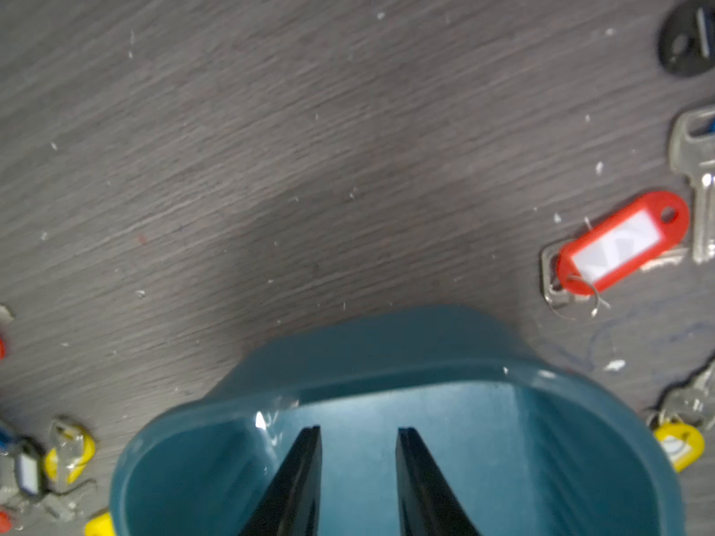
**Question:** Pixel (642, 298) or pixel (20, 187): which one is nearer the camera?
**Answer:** pixel (642, 298)

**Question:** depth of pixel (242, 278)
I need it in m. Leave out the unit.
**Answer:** 0.147

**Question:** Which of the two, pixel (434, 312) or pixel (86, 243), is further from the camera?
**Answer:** pixel (86, 243)

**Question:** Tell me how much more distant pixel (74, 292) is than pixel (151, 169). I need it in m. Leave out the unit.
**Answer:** 0.026

